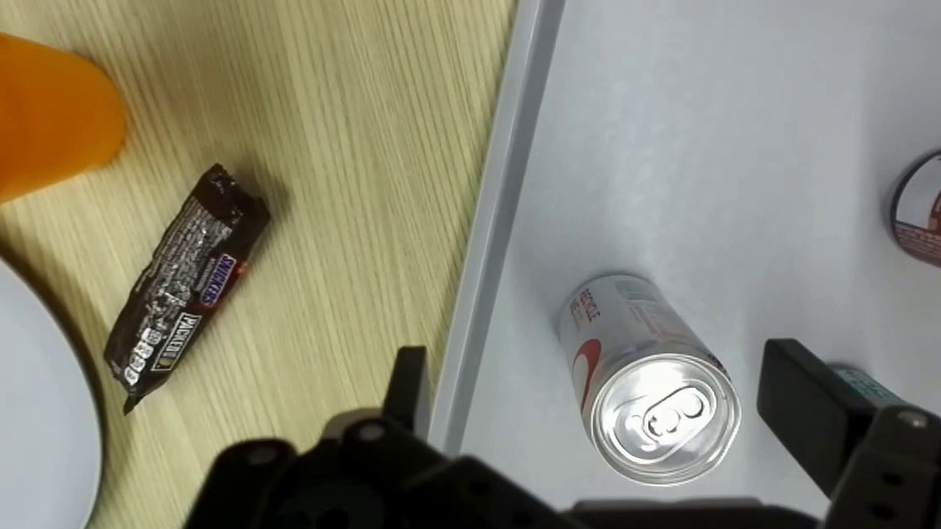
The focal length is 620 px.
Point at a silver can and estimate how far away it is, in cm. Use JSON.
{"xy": [659, 405], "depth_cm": 22.2}
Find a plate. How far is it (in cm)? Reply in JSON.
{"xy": [16, 428], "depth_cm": 35.0}
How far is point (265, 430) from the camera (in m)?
0.351
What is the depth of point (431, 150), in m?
0.304
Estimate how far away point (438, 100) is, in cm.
29.7
